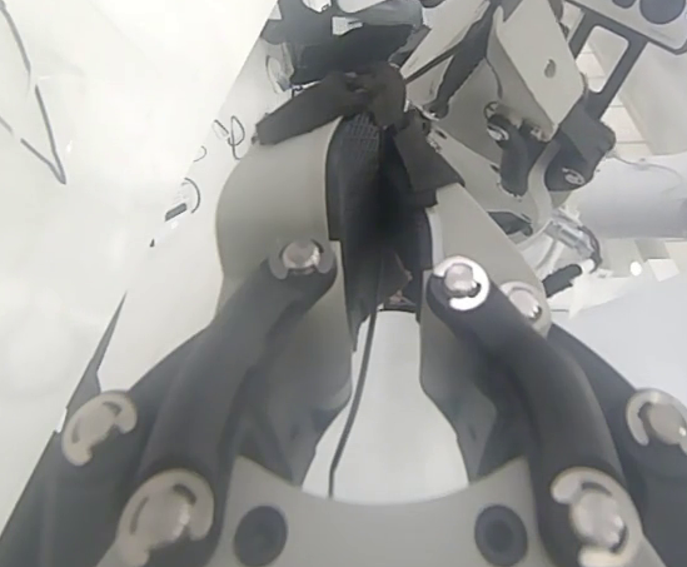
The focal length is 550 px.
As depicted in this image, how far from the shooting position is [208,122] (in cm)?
49.4

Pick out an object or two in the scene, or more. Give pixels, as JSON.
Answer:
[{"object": "thin black strap", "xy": [344, 438]}]

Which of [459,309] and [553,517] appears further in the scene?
[459,309]

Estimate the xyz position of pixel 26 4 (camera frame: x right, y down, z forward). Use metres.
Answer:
(-0.163, -0.146, 0.276)

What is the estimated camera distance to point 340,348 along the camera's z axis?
0.102 meters

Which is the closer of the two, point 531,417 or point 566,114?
point 531,417

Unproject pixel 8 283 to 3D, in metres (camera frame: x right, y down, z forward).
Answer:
(-0.160, -0.006, 0.294)

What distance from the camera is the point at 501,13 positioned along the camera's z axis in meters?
0.124

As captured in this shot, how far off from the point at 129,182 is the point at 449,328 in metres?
0.347

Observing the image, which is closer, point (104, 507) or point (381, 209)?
point (104, 507)

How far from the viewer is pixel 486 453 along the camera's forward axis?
8.8 centimetres

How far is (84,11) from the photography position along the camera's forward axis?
31.9cm

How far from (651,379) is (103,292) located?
1.180 ft

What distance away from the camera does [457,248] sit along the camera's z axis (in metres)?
0.102

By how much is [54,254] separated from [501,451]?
0.985ft

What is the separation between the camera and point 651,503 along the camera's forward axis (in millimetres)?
71

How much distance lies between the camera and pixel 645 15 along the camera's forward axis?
8.07 inches

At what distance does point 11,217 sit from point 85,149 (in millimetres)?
67
